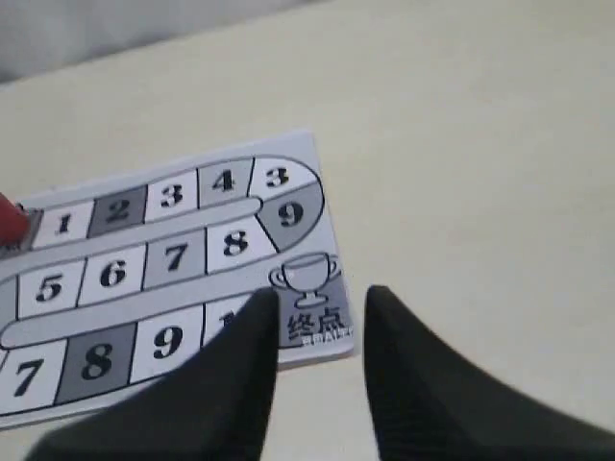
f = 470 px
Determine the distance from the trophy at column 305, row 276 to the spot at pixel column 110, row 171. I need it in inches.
8.9 in

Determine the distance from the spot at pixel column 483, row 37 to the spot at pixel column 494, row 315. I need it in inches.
12.0 in

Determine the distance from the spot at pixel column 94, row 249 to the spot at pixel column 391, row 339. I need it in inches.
13.1 in

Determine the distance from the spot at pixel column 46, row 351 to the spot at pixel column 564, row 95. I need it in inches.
17.0 in

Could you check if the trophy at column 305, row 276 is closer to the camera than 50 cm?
yes

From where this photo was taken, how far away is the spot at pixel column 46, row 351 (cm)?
31.4 cm

